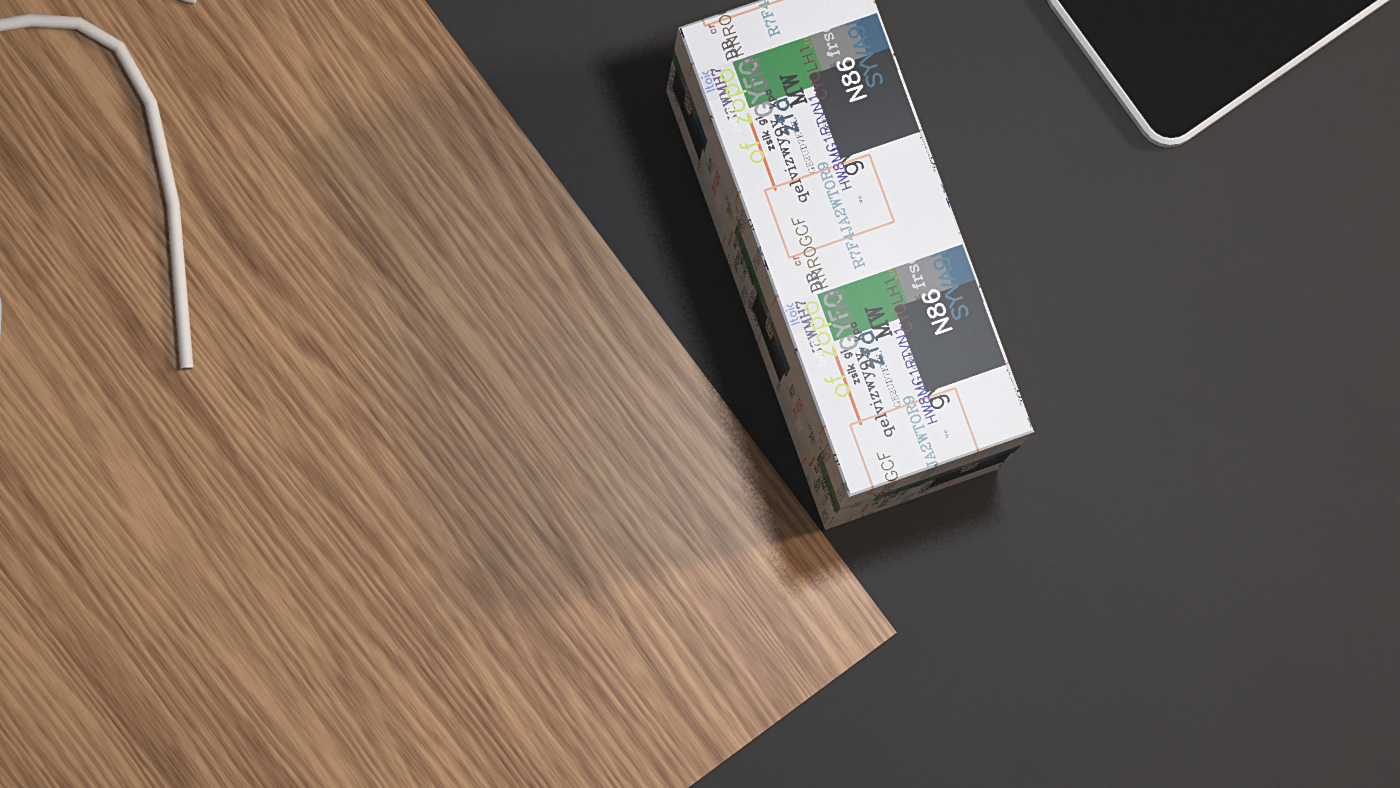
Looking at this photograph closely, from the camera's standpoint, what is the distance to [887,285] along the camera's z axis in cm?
130.8

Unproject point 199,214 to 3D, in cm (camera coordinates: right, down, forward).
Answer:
(-17.4, -6.2, 139.7)

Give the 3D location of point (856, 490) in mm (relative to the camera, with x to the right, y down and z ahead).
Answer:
(50, 31, 1298)

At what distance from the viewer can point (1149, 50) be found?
141.6 cm

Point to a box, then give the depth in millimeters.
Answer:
[844,252], 1309 millimeters

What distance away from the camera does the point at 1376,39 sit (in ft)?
4.689

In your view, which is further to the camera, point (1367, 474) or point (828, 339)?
point (1367, 474)

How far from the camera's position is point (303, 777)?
137.1 centimetres

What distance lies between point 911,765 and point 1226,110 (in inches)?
10.05

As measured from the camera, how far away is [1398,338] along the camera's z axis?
4.639ft

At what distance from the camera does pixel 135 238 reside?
1.395 m

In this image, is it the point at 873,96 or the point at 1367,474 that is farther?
the point at 1367,474

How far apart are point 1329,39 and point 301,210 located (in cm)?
36.6

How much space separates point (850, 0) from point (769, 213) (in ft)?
0.250

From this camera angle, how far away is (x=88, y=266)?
1.393 metres

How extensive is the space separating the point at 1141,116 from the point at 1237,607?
0.175 m

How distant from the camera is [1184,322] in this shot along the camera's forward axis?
1.411 metres
